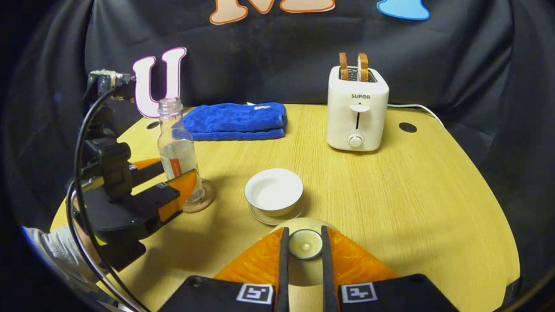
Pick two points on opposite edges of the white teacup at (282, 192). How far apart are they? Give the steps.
True size: about 8.5 cm
Edge pixels: (248, 204), (303, 186)
Apparent size = sqrt((303 - 248)^2 + (204 - 186)^2) = 58 px
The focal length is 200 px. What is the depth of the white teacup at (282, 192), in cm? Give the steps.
Depth = focal length * true size / apparent size = 200 * 8.5 / 58 = 29.3 cm
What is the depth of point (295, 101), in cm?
68.3
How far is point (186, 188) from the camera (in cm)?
23.2
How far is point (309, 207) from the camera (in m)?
0.319
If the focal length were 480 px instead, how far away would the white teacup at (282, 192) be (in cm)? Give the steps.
Depth = focal length * true size / apparent size = 480 * 8.5 / 58 = 70.3 cm
